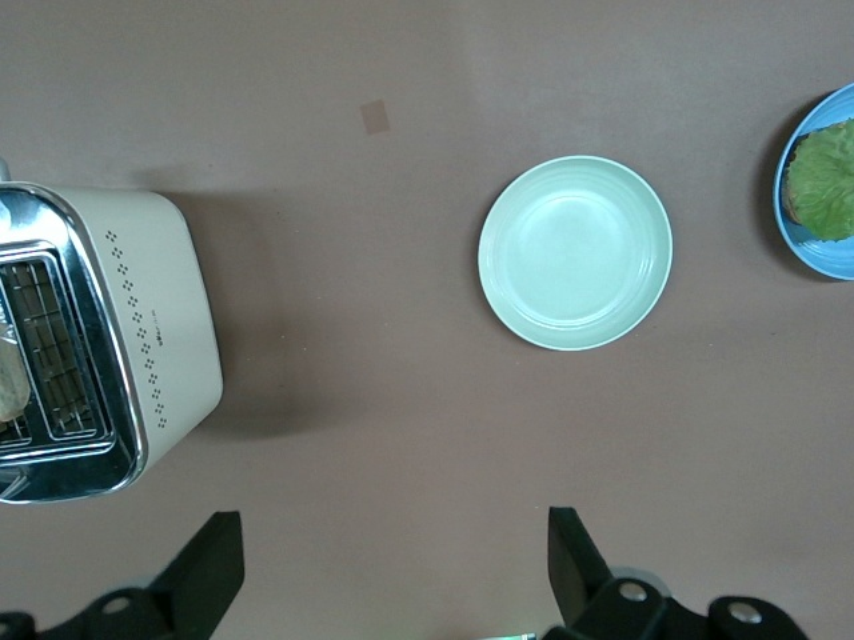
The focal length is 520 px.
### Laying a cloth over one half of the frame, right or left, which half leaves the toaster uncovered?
right

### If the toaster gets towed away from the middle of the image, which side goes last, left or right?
right

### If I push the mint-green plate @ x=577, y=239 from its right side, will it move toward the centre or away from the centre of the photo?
toward the centre

